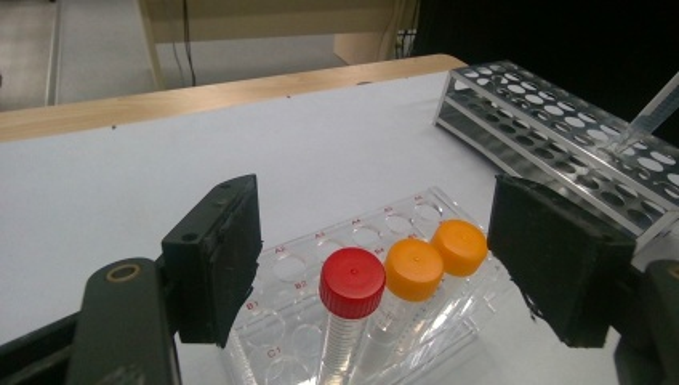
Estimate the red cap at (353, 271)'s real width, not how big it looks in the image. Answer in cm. About 2.0 cm.
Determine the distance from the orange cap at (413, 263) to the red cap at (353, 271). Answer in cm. approx 2.6 cm
